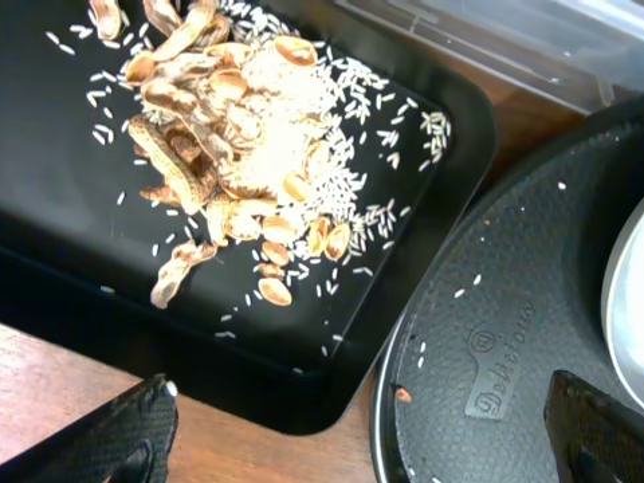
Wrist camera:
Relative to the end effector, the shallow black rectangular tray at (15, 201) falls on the left.
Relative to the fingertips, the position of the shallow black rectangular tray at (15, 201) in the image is higher.
